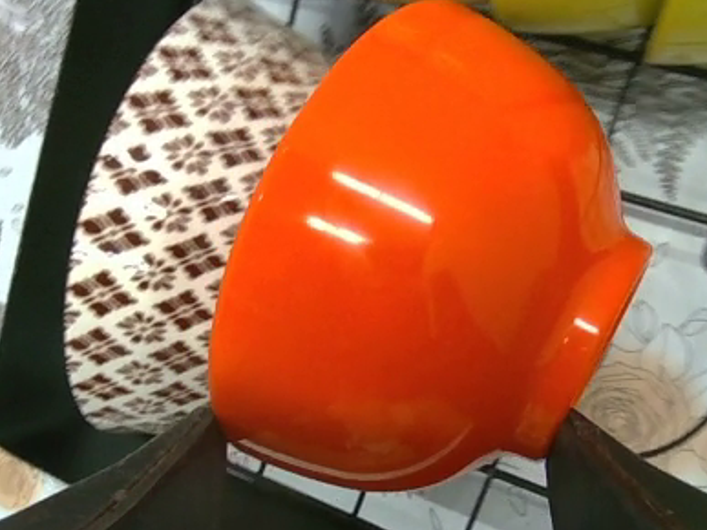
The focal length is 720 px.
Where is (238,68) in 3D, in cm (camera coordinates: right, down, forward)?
(-2.4, -4.0, 15.5)

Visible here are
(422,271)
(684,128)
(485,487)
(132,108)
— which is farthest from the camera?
(485,487)

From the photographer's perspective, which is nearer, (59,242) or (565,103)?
(565,103)

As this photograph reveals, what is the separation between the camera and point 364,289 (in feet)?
0.37

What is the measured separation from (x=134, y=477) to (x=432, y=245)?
56 millimetres

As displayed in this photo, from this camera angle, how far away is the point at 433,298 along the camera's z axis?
114 millimetres

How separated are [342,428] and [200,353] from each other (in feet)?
0.13

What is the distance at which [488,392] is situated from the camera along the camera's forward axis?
123mm

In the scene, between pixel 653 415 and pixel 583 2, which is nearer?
pixel 583 2

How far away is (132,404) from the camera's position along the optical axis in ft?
0.52

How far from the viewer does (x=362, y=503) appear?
0.25 m

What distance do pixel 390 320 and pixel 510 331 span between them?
0.073 ft

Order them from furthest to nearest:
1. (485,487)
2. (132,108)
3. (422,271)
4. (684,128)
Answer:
(485,487)
(684,128)
(132,108)
(422,271)

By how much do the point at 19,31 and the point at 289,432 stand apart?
241 millimetres

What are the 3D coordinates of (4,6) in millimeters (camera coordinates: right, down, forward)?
(-137, -101, 301)

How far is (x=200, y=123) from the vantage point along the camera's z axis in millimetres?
146

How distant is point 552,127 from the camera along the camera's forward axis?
12.5cm

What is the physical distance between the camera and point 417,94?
119 millimetres

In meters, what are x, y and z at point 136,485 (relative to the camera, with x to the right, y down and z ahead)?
(-0.030, 0.030, 0.098)

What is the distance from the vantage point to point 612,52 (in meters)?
0.22

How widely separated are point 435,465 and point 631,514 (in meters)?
0.05

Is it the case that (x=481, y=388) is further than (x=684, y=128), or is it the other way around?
(x=684, y=128)
